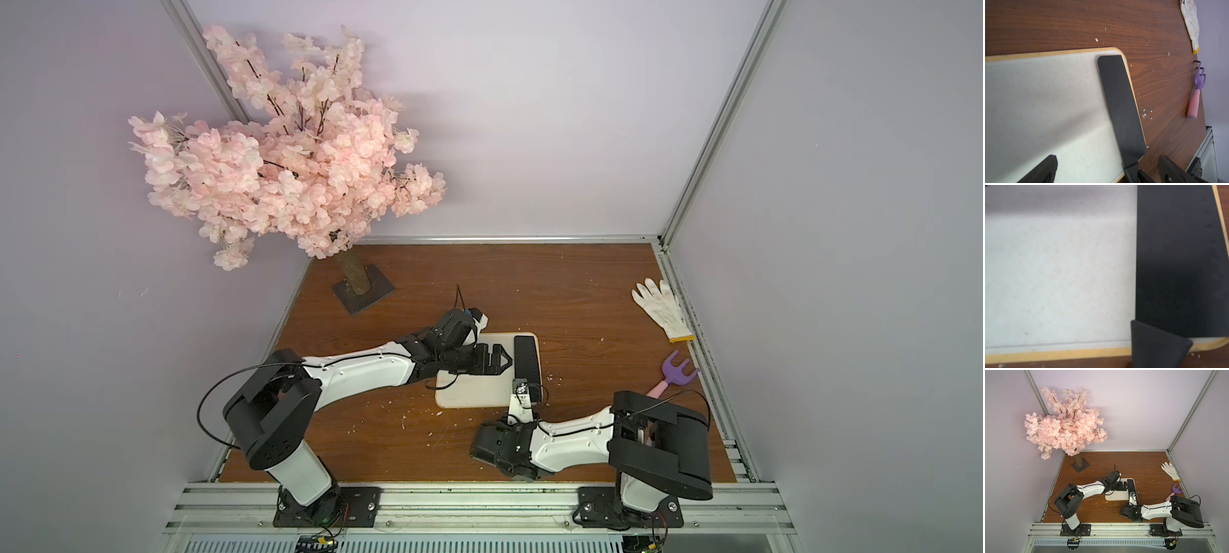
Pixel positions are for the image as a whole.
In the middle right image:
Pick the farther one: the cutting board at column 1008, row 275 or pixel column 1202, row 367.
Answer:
The cutting board at column 1008, row 275.
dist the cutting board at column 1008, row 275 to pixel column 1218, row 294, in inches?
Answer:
6 inches.
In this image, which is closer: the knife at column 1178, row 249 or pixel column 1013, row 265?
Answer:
The knife at column 1178, row 249.
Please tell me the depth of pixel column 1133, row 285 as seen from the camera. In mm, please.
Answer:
120 millimetres.
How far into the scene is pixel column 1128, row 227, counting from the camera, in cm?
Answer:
14 centimetres.
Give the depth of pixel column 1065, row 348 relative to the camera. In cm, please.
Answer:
11 centimetres.
